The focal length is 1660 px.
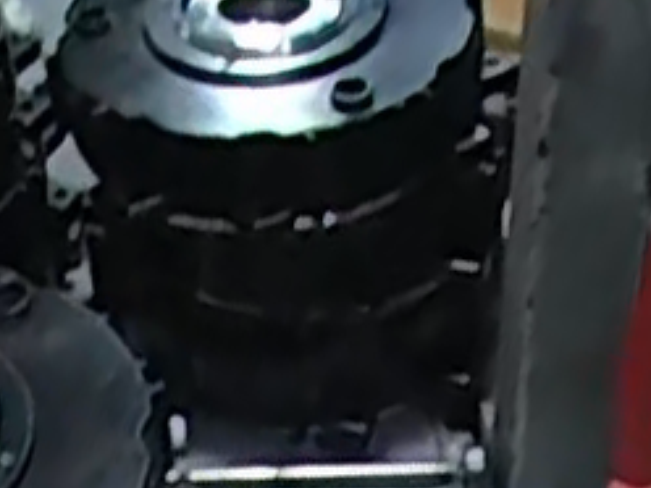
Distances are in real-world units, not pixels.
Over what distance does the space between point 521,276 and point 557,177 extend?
55mm

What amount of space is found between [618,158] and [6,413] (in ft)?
0.707

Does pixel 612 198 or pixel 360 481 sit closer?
pixel 612 198

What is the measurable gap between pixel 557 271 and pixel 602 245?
1.8 centimetres

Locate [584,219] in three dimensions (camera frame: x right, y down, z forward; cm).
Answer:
(8.8, -0.9, 57.2)

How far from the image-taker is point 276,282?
66.6 cm

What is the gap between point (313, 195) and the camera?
2.119 ft

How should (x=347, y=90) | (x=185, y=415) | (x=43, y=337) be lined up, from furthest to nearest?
(x=185, y=415) > (x=347, y=90) > (x=43, y=337)

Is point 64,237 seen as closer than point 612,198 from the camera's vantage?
No

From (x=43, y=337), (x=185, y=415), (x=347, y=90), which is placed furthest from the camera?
(x=185, y=415)

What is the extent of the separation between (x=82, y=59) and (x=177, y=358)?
0.133 meters

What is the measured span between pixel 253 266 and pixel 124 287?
5.7 cm

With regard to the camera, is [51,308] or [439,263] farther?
[439,263]

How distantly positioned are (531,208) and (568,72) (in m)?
0.064

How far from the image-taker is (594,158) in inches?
21.56

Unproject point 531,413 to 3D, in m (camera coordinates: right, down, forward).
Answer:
(0.076, 0.063, 0.625)

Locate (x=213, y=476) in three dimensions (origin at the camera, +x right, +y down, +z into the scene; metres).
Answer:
(-0.045, 0.094, 0.672)

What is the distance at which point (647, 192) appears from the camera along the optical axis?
569mm

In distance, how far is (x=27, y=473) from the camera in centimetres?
48.7

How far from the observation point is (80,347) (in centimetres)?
52.7

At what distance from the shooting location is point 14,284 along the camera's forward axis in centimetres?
54.7

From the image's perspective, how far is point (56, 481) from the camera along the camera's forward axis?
488 mm

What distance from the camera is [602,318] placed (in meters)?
0.616
